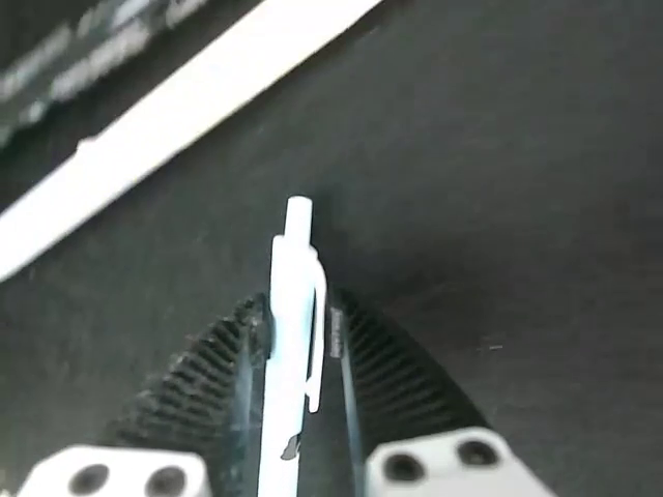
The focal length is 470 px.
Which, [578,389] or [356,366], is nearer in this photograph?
[356,366]

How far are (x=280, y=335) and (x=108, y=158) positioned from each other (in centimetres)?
6.3

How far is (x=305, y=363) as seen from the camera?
0.133 metres

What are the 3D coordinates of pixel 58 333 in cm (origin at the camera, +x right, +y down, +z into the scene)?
(-8.6, 2.9, 15.2)

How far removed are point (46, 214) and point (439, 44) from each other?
0.353 ft

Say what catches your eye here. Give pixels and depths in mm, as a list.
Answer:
- white pen [294,249]: 123 mm

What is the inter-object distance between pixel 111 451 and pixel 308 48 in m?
0.085

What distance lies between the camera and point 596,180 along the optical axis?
0.368 feet

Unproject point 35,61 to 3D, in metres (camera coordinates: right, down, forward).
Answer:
(-0.066, -0.041, 0.108)

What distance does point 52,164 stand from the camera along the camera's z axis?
0.122 metres

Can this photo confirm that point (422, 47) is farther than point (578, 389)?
No

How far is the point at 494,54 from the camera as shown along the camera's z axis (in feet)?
0.332

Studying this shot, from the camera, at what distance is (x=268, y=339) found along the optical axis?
0.407 ft

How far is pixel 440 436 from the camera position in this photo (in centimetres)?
8.3

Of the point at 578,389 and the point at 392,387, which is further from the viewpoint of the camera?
the point at 578,389

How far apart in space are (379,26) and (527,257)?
69 mm

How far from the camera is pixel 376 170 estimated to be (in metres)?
0.116

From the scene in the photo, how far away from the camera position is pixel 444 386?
0.095 metres
